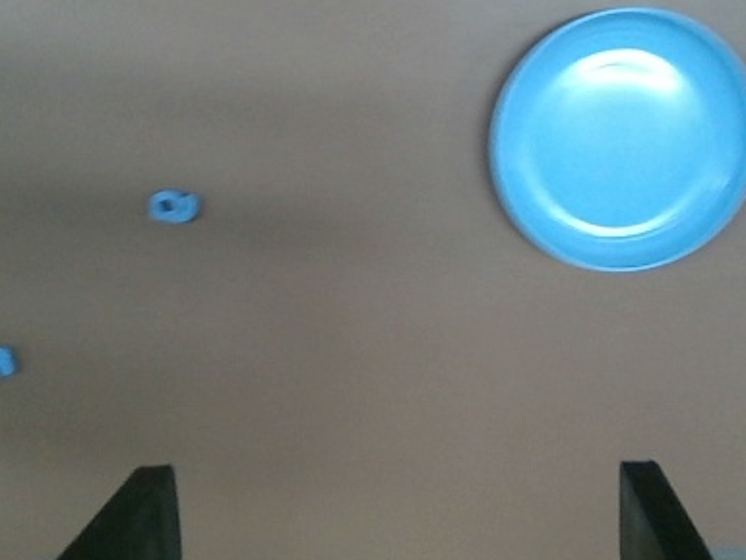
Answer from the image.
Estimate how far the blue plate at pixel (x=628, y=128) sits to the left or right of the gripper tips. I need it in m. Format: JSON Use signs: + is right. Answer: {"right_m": 0.150}
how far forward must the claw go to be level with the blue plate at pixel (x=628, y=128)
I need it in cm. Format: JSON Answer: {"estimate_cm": 41.4}
